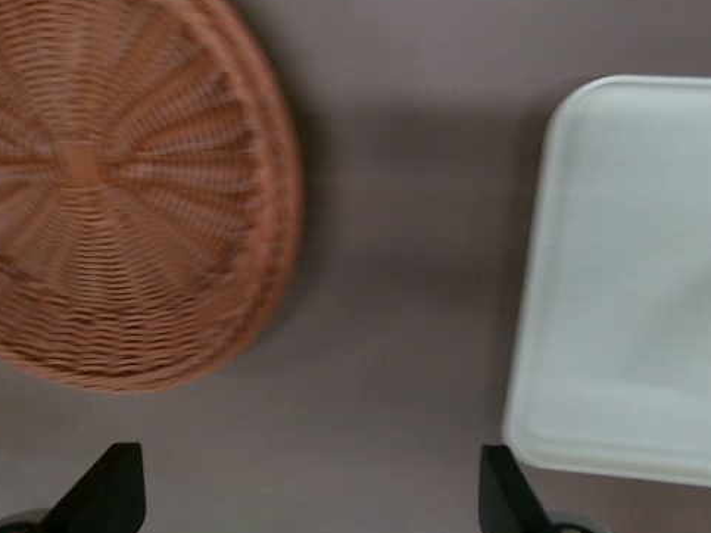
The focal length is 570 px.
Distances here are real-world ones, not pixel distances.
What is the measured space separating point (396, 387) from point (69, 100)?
287 millimetres

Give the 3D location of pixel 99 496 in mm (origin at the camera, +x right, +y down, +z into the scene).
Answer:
(-55, 49, 122)

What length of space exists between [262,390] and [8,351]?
176 millimetres

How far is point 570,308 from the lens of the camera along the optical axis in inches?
14.29

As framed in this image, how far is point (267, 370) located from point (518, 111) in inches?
9.82

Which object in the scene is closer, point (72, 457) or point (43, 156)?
point (43, 156)

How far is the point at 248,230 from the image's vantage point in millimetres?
357

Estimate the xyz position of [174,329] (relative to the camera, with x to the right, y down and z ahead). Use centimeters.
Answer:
(-12.4, 4.3, 39.1)

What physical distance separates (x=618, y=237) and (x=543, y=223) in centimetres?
4.5

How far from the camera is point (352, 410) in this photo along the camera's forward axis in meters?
0.426

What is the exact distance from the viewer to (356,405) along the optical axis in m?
0.424

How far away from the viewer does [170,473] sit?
48.4 cm

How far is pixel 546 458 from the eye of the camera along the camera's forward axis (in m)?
0.407

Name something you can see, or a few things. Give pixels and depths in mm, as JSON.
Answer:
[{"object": "basket", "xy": [75, 158], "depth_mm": 368}]

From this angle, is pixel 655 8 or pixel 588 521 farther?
pixel 588 521

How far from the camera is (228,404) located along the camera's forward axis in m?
0.442

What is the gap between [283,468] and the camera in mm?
461

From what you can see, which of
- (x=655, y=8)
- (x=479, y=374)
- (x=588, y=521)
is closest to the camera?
(x=655, y=8)
